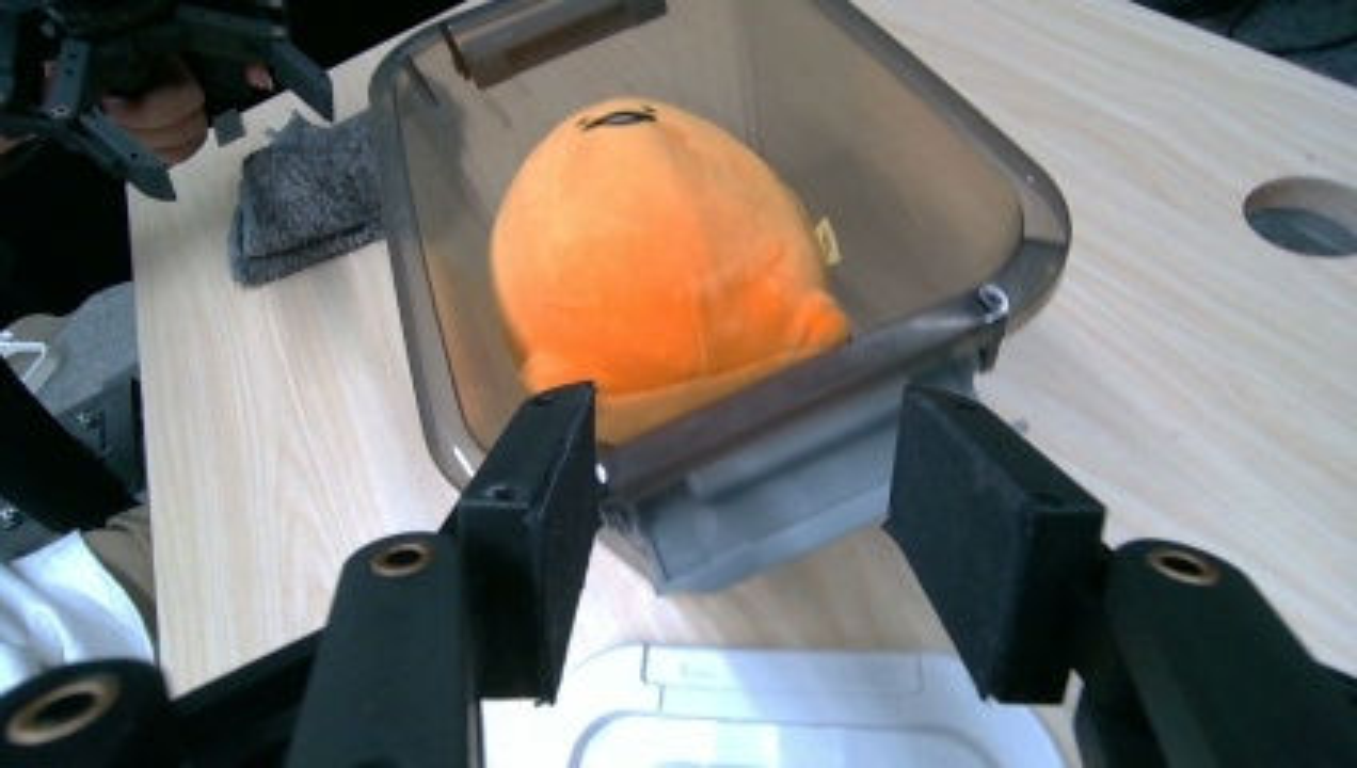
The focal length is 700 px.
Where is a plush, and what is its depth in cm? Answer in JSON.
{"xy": [657, 254], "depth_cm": 21.7}
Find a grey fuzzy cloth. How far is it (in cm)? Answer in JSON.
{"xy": [308, 212], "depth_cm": 40.2}
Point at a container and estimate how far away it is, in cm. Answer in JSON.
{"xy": [756, 478], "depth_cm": 16.3}
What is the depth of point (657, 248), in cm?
21.8
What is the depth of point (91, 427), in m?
1.326
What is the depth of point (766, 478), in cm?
16.4
